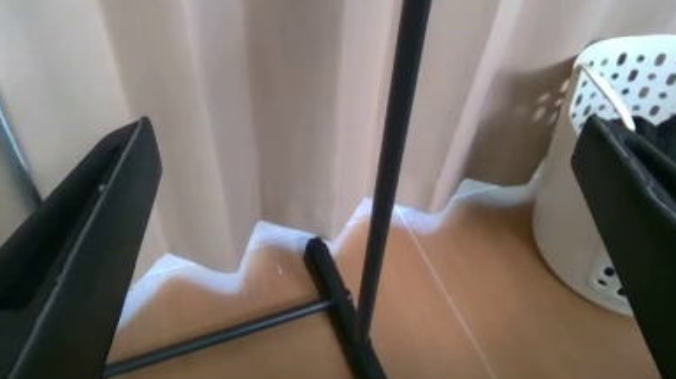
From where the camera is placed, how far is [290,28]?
693 millimetres

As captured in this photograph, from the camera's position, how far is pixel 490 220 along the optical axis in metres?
1.109

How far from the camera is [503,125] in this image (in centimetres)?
101.0

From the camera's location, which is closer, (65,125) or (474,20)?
(65,125)

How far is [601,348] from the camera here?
933 millimetres

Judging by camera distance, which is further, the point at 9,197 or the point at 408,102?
the point at 9,197

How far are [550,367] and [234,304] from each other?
1.666 feet

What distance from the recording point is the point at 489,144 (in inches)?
41.06

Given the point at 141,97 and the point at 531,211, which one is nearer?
the point at 141,97

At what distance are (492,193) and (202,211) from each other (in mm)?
598

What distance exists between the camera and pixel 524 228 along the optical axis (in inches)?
43.13

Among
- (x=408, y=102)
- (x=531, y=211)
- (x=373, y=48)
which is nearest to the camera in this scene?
(x=408, y=102)

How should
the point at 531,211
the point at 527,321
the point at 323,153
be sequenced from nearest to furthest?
the point at 323,153
the point at 527,321
the point at 531,211

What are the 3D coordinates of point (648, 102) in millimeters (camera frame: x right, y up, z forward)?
(569, 160, 1051)

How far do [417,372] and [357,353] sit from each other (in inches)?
3.88

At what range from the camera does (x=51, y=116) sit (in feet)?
2.025

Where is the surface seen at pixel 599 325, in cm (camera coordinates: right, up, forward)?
(43.1, -22.3, 96.3)

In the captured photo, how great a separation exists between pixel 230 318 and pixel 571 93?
24.51 inches

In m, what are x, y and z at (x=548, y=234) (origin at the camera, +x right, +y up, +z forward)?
(0.362, -0.076, 0.999)

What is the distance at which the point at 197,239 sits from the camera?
889mm

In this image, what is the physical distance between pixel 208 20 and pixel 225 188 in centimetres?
26.1

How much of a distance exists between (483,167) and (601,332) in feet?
1.124

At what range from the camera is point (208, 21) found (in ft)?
2.004
